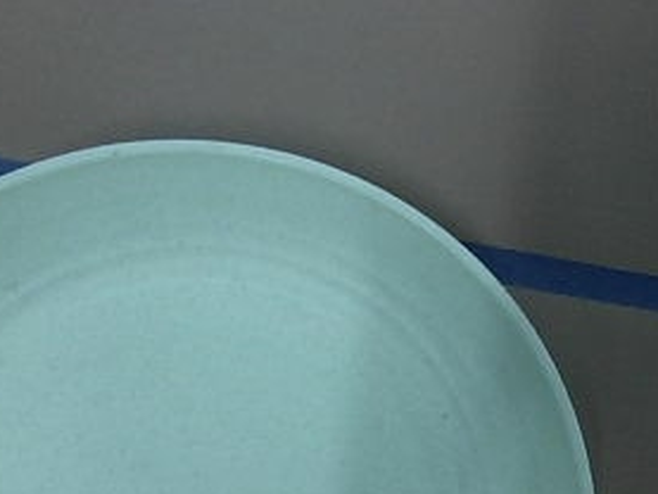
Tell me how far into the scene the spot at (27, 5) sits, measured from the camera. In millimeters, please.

Approximately 303 mm.

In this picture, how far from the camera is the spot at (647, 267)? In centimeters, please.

I'd estimate 30.1 cm.

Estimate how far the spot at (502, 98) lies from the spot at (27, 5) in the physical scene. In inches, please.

The distance is about 5.0 in.

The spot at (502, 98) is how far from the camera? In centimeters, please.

Roughly 30.6 cm.

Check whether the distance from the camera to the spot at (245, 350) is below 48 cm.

Yes

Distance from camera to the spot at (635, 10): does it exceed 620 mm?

No

